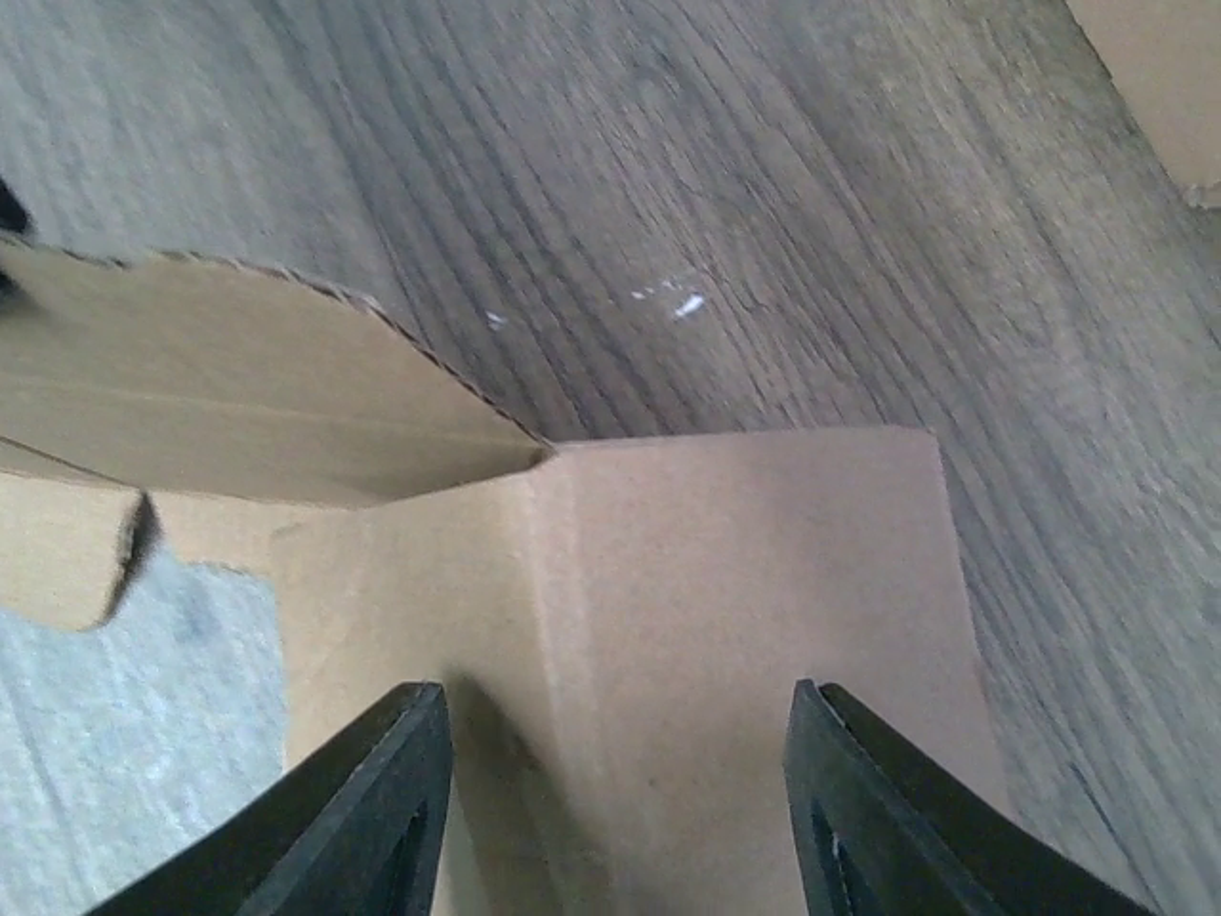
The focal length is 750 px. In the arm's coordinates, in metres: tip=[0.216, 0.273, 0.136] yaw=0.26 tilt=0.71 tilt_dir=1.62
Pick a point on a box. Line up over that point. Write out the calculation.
Box: at (617, 605)
Spot straight below the gripper: (619, 726)
Gap right in the picture ≈ -0.001 m
Gap up in the picture ≈ 0.015 m
Picture right, in the arm's axes = (cos(yaw), sin(yaw)) = (cos(0.26), sin(0.26)) = (0.966, 0.257)
Picture up, in the arm's axes = (-sin(yaw), cos(yaw)) = (-0.257, 0.966)
Move = gap right × picture right + gap up × picture up = -0.001 × (0.966, 0.257) + 0.015 × (-0.257, 0.966) = (-0.005, 0.014) m
Goal = tip + move = (0.216, 0.273) + (-0.005, 0.014) = (0.211, 0.287) m
Length of the move = √((-0.005)² + 0.014²) = 0.015 m
Lined up before moving (within 0.02 m)? 0.015 < 0.02, so yes
